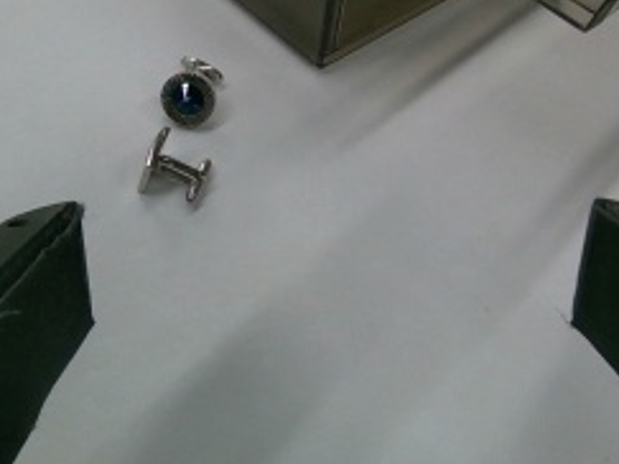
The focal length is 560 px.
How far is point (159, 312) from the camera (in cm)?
15.3
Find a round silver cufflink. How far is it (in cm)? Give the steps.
Position in the image: (189, 95)
Endpoints: (168, 81), (212, 103)
Size in the image = sqrt((212 - 168)**2 + (103 - 81)**2) = 49 px
Physical size ~ 1.6 cm
Depth = focal length * physical size / size in the image = 560 * 1.6 / 49 = 18.3 cm
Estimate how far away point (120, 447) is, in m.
0.134
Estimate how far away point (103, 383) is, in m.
0.141
